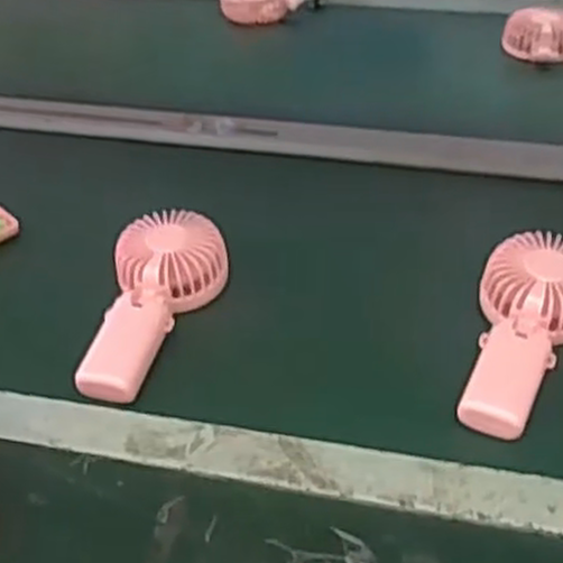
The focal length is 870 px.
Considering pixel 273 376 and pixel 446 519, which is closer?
pixel 446 519

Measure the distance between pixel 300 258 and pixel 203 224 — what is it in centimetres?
17.8

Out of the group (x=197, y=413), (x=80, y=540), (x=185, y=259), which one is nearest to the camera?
(x=80, y=540)

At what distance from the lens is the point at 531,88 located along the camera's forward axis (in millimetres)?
1119

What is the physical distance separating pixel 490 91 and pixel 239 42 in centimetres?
34.2

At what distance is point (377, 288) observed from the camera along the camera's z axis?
86.3cm

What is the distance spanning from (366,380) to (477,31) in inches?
21.35

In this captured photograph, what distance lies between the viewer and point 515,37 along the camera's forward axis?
1.061 meters

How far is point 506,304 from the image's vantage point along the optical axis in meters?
0.648

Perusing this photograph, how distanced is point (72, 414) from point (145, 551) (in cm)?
13.2

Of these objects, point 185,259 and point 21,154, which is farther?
point 21,154

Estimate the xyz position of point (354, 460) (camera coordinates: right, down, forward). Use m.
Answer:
(0.048, 0.117, 0.560)

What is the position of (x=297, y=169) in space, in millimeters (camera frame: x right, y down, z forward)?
(16, -109, 875)

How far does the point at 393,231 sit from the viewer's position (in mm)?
867

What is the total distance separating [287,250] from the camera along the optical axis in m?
0.864

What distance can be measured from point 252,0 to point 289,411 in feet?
1.980

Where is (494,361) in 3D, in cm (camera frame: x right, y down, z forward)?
(14.9, 5.6, 60.6)

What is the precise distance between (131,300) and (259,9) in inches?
25.54

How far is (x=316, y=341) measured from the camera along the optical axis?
33.91 inches

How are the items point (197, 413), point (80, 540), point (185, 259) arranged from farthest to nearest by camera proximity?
point (197, 413) → point (185, 259) → point (80, 540)

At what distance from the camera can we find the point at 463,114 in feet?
3.843

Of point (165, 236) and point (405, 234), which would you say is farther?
point (405, 234)

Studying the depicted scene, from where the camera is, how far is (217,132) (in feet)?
2.985
